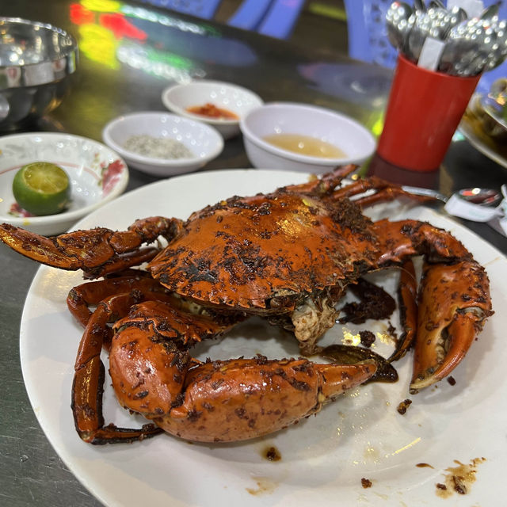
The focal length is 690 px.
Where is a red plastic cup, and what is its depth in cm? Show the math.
Pixel: (422, 116)
Opposite edges: (401, 167), (440, 73)
Span in the image = √((440 − 401)² + (167 − 73)²) = 102 px
Physical span ≈ 8.2 cm
Distance from the camera = focal length × physical span ÷ span in the image = 690 × 8.2 ÷ 102 = 55.5 cm
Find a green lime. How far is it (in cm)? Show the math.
Pixel: (41, 188)
Opposite edges: (14, 179), (70, 196)
Span in the image = √((70 − 14)² + (196 − 179)²) = 59 px
Physical span ≈ 3.8 cm
Distance from the camera = focal length × physical span ÷ span in the image = 690 × 3.8 ÷ 59 = 44.4 cm
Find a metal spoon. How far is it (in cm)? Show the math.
Pixel: (481, 196)
Opposite edges: (457, 193), (501, 198)
Span in the image = √((501 − 457)² + (198 − 193)²) = 44 px
Physical span ≈ 3.4 cm
Distance from the camera = focal length × physical span ÷ span in the image = 690 × 3.4 ÷ 44 = 53.3 cm
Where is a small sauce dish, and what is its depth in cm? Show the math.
Pixel: (309, 132)
Opposite edges: (241, 131), (374, 145)
Span in the image = √((374 − 241)² + (145 − 131)²) = 134 px
Physical span ≈ 11.1 cm
Distance from the camera = focal length × physical span ÷ span in the image = 690 × 11.1 ÷ 134 = 57.2 cm
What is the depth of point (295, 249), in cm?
38.6
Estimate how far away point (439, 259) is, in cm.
42.6
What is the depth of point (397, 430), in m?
0.376
